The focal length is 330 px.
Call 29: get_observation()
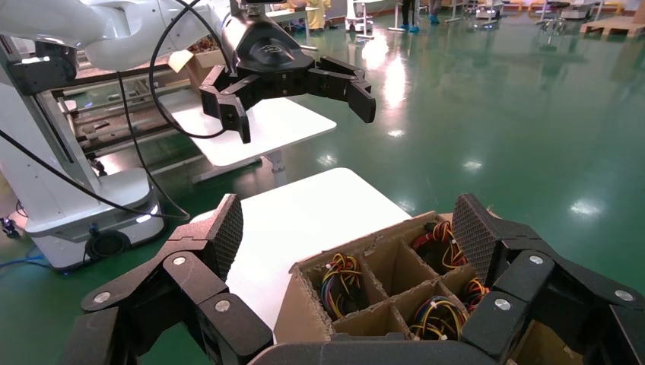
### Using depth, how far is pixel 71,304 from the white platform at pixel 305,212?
134.9 cm

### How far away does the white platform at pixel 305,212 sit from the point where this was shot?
98.6 cm

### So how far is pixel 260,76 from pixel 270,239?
63.2 cm

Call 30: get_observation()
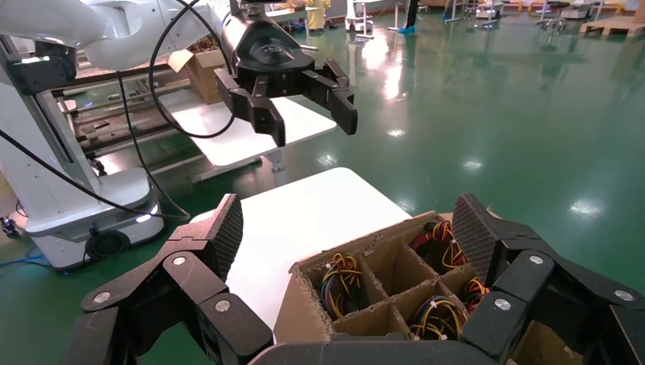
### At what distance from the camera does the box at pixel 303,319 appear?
44.5 cm

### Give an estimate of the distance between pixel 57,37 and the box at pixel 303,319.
54.5 cm

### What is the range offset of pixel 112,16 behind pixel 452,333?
8.9 cm

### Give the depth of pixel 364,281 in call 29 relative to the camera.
48.6 cm

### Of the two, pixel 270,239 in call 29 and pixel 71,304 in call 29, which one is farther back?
Pixel 71,304 in call 29

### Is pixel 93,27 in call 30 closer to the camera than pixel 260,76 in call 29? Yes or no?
No

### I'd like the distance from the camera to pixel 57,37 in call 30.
48.6 cm

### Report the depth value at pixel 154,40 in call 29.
52.8 cm

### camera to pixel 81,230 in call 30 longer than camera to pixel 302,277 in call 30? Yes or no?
Yes

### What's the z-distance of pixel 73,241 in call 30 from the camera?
165.6 cm

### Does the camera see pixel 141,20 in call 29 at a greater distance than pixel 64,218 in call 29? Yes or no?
No

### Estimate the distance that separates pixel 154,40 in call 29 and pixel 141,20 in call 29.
3.3 cm

